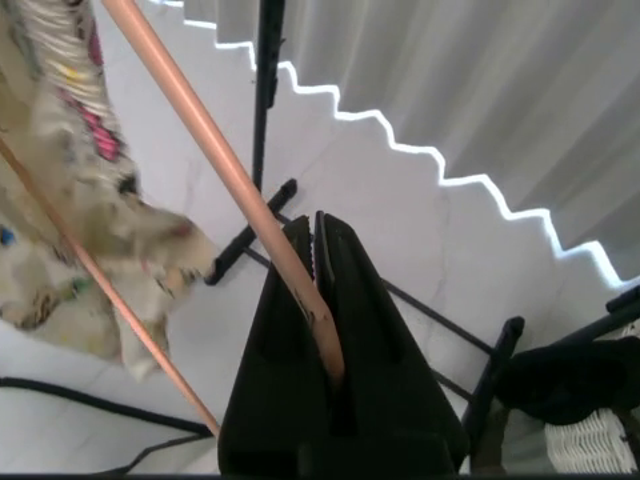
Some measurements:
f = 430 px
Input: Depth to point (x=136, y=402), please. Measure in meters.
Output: 0.929 meters.
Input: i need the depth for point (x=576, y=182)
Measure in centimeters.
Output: It's roughly 126.9 centimeters from the lens.
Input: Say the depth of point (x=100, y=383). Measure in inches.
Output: It's about 36.6 inches away.
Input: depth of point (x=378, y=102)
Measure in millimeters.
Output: 1453 millimeters from the camera.
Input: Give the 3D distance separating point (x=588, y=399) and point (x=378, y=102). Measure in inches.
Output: Just about 42.4 inches.
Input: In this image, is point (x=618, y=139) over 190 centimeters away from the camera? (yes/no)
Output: no
